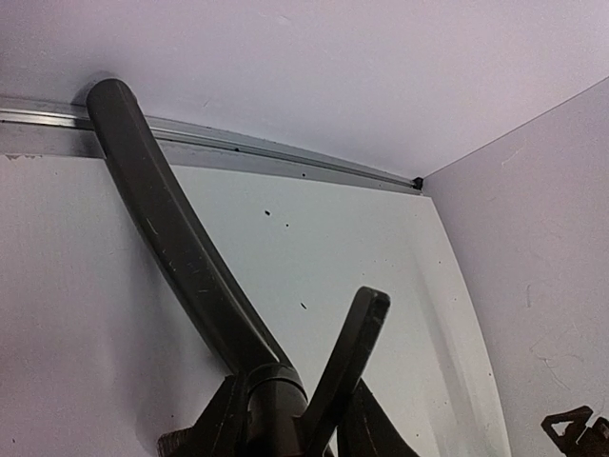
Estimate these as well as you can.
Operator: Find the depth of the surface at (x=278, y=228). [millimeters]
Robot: 225 mm
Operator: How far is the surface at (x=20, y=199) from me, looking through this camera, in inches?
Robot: 4.1 in
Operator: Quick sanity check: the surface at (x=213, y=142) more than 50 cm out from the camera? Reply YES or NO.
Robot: NO
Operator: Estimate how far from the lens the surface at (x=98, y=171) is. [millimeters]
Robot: 140 mm
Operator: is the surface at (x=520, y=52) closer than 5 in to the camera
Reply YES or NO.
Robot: NO
